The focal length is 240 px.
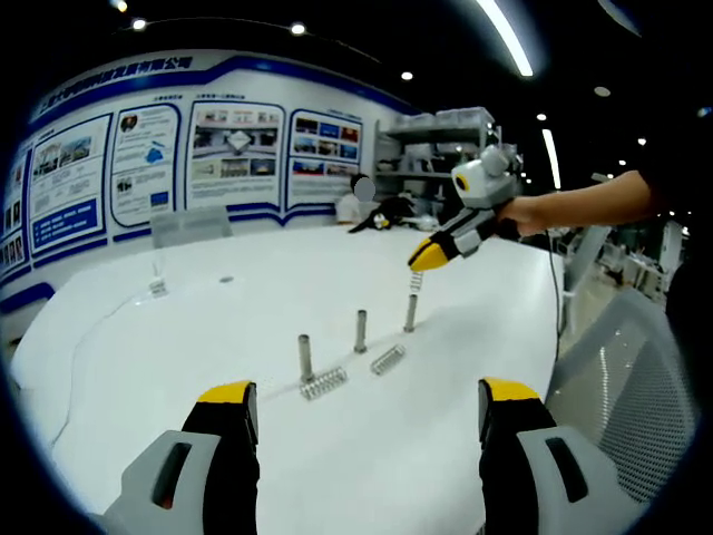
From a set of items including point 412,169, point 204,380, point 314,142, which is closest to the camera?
point 204,380

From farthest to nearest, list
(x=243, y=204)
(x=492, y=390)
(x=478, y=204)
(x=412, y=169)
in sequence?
(x=412, y=169), (x=243, y=204), (x=478, y=204), (x=492, y=390)

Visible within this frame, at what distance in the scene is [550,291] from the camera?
53.3 centimetres

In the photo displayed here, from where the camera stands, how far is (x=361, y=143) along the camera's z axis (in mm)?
2616

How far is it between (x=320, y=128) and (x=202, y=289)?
7.879ft

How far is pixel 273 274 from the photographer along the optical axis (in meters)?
0.54

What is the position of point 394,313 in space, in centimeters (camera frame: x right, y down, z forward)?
(5.4, 7.0, 40.2)

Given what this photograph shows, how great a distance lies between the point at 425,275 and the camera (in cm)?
60.0

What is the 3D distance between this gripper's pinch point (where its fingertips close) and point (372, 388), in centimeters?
13.6

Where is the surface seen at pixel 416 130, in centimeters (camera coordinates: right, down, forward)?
(62.0, -167.9, 238.2)

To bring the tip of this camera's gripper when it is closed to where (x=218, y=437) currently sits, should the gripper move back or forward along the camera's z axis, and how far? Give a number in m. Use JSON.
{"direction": "back", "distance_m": 0.063}

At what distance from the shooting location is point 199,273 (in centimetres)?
51.1

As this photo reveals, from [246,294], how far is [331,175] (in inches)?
93.43

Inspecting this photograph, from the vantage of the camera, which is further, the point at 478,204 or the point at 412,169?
the point at 412,169

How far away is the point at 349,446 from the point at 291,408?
0.07 meters

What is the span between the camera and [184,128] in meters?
1.30

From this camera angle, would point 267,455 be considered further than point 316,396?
No

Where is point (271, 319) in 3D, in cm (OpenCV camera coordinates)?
(-14.7, 7.4, 35.2)

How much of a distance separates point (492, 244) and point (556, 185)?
3.46 metres

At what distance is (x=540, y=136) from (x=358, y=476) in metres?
5.04

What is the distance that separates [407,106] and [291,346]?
379.5 cm

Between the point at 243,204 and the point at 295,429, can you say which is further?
the point at 243,204

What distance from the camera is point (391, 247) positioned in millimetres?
884

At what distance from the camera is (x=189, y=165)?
1475 mm

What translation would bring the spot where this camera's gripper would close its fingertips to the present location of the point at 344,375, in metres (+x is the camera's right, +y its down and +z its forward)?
(-0.024, 0.055, 0.130)

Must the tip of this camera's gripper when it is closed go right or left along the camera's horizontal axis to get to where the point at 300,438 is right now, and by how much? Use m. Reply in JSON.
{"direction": "left", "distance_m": 0.059}

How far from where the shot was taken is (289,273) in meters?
0.56
